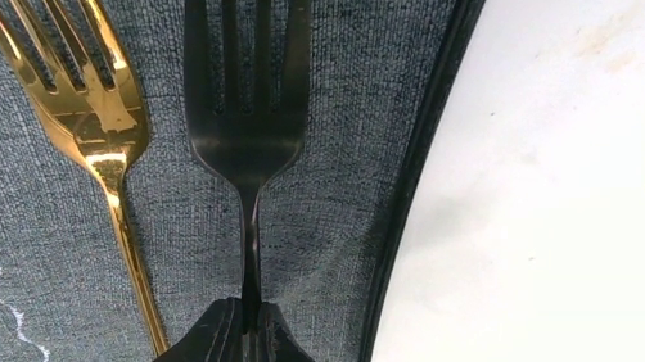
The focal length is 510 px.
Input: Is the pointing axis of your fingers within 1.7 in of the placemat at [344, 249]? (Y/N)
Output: Y
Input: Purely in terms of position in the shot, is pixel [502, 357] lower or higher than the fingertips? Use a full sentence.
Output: In the shot, pixel [502, 357] appears lower than the fingertips.
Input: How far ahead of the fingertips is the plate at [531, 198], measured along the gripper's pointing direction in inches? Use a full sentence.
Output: The along-axis distance from the fingertips to the plate at [531, 198] works out to 0.3 in.
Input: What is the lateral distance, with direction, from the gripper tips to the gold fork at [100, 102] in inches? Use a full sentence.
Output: The side-to-side move that centers the gripper on the gold fork at [100, 102] is 1.2 in left.
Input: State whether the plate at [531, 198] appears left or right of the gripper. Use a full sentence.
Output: In this image, the plate at [531, 198] sits on the gripper's right.
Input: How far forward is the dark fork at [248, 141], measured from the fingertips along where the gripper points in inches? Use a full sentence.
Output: The dark fork at [248, 141] lies ahead of the gripper tips, along the gripper axis, by 0.3 in.
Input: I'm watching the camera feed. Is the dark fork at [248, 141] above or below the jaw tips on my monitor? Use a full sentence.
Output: The dark fork at [248, 141] appears above the jaw tips in the shot.
